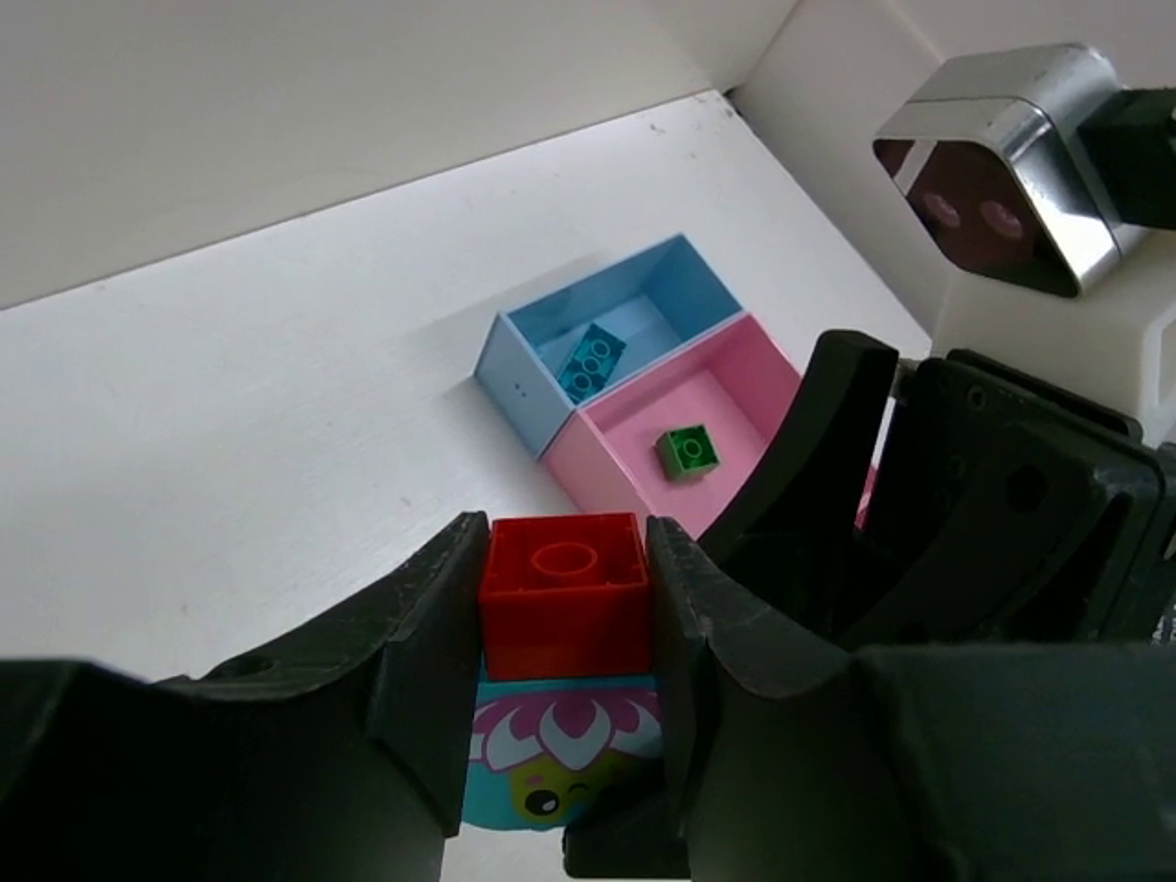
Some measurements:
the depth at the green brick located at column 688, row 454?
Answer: Somewhere near 19.3 inches.
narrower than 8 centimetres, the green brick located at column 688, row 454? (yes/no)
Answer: yes
